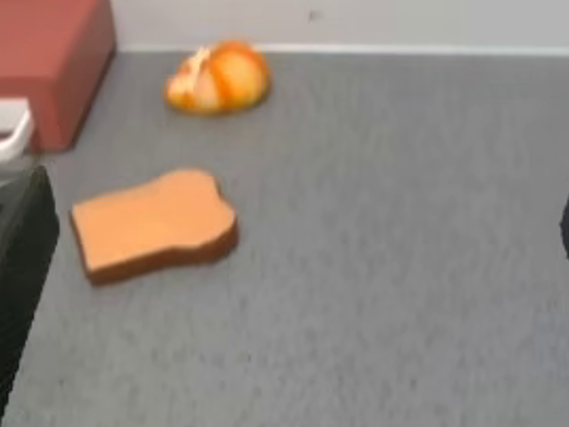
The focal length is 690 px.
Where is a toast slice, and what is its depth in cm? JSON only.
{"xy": [149, 224], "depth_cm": 52.1}
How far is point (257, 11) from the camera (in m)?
0.748
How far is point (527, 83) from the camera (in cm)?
70.0
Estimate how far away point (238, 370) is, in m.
0.443
